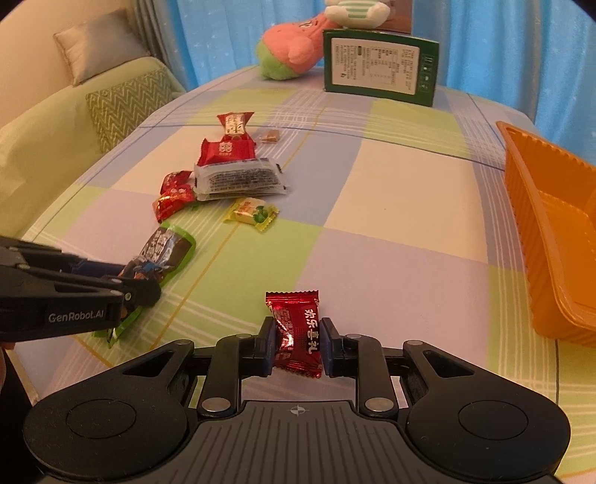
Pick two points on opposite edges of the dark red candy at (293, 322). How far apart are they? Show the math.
Actual span: about 4.4 cm
Opposite edges: (292, 292), (295, 372)
Span in pixels = sqrt((295 - 292)^2 + (372 - 292)^2) = 80 px
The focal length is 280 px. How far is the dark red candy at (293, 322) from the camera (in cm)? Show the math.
Distance from the camera = focal length * actual span / span in pixels = 280 * 4.4 / 80 = 15.4 cm
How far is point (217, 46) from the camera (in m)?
0.96
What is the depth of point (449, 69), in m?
0.54
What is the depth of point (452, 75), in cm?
56.0
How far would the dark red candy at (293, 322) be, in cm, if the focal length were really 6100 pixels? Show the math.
Distance from the camera = focal length * actual span / span in pixels = 6100 * 4.4 / 80 = 335.5 cm
